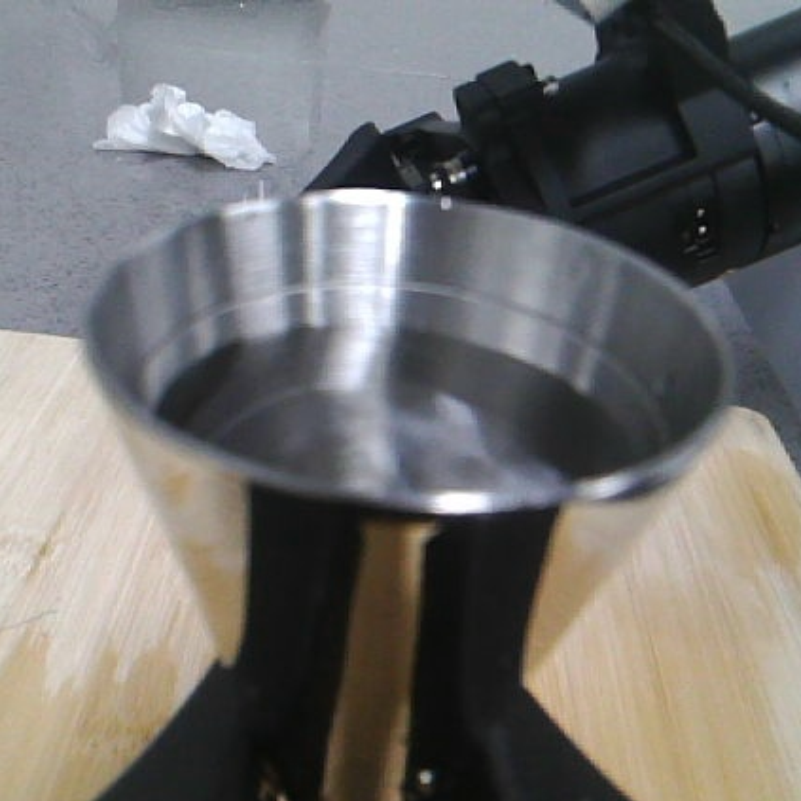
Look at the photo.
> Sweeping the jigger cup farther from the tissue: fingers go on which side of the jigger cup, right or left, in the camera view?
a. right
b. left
b
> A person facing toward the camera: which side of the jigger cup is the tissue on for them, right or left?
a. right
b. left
a
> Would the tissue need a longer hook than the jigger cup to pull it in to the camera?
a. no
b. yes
b
